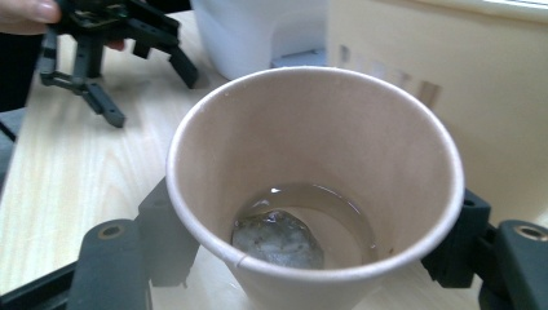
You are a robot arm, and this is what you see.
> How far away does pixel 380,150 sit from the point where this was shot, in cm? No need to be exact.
Somewhere near 9 centimeters.
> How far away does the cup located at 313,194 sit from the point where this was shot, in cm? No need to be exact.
Somewhere near 15 centimeters.
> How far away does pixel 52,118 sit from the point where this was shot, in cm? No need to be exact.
Somewhere near 27 centimeters.
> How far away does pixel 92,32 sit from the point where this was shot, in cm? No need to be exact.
Somewhere near 25 centimeters.
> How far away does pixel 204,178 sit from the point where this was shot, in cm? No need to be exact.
Somewhere near 9 centimeters.
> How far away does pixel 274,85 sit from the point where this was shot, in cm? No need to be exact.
Somewhere near 9 centimeters.
